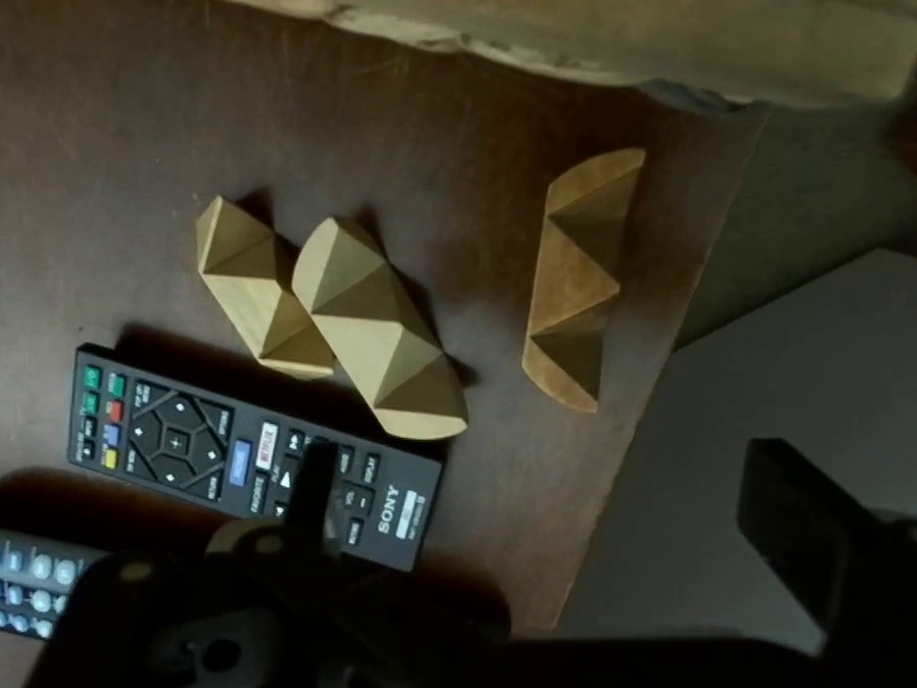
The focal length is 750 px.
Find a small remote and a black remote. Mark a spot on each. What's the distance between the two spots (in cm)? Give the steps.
Small remote: at (16, 571), depth: about 27.7 cm
Black remote: at (184, 441), depth: about 25.1 cm
Difference across the image: about 8.6 cm
Depth difference = 27.7 - 25.1 = 2.6 cm
Straight-line distance = sqrt(difference across the image^2 + depth difference^2) = sqrt(8.6^2 + 2.6^2) = 9.0 cm
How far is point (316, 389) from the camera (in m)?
0.258
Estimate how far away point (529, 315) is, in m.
0.215
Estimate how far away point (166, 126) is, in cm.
23.7
